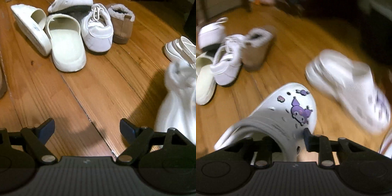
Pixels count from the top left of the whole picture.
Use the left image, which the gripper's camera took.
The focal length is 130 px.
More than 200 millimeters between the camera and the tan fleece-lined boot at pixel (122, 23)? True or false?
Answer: true
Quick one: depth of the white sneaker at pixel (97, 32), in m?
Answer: Maybe 0.292 meters.
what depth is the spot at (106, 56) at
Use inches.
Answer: Maybe 14.1 inches.
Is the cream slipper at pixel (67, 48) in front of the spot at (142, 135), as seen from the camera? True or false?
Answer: false
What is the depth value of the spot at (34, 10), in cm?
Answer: It's 27.9 centimeters away.
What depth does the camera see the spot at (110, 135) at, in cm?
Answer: Roughly 26.6 centimeters from the viewpoint.
